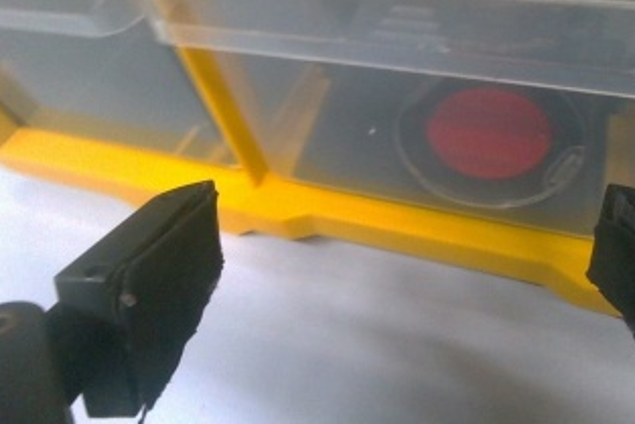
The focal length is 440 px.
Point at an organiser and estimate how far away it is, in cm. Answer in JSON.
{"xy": [39, 27], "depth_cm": 10.4}
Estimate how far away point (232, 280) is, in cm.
16.1
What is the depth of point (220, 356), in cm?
14.6
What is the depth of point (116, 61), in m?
0.12
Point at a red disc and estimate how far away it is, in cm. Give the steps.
Location: (487, 124)
Opposite edges: (427, 133), (550, 133)
Size in pixels = 550 - 427 = 123 px
Physical size ~ 2.8 cm
Depth = focal length * physical size / size in pixels = 440 * 2.8 / 123 = 10.0 cm
